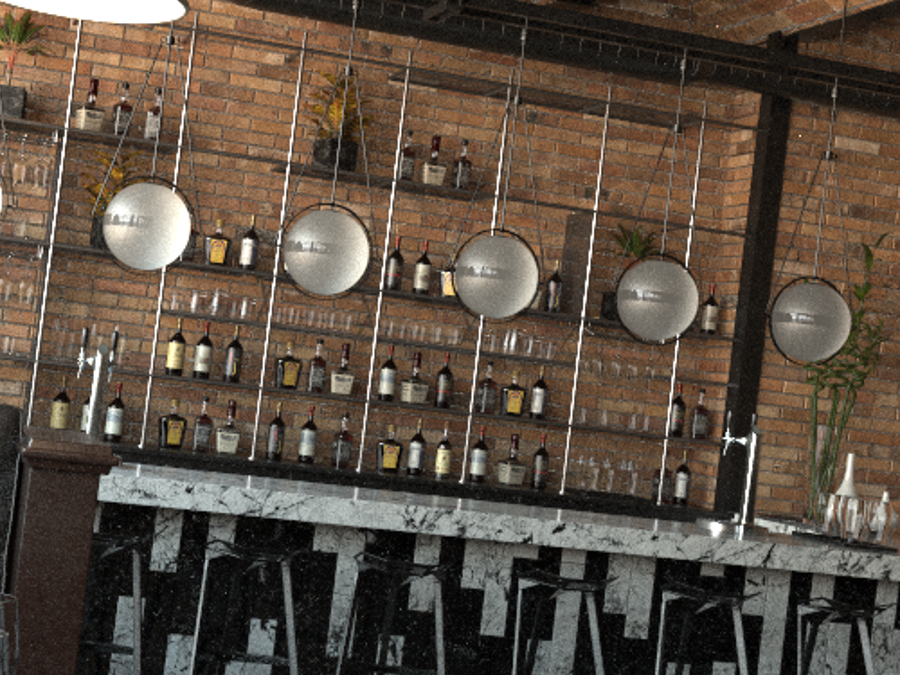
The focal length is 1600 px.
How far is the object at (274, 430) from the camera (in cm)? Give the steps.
Opposite edges: (278, 406), (272, 461)
True size ≈ 28.6 cm
Apparent size = √((278 − 272)² + (461 − 406)²) = 55 px
Depth = focal length × true size / apparent size = 1600 × 28.6 / 55 = 832.0 cm
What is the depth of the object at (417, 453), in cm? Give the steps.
Opposite edges: (421, 423), (418, 476)
True size ≈ 27.5 cm
Apparent size = √((421 − 418)² + (476 − 423)²) = 53 px
Depth = focal length × true size / apparent size = 1600 × 27.5 / 53 = 830.2 cm
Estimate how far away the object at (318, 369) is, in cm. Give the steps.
Opposite edges: (320, 338), (316, 394)
True size ≈ 28.9 cm
Apparent size = √((320 − 316)² + (394 − 338)²) = 56 px
Depth = focal length × true size / apparent size = 1600 × 28.9 / 56 = 825.7 cm
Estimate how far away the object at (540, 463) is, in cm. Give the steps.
Opposite edges: (543, 436), (538, 491)
True size ≈ 29.9 cm
Apparent size = √((543 − 538)² + (491 − 436)²) = 55 px
Depth = focal length × true size / apparent size = 1600 × 29.9 / 55 = 869.8 cm
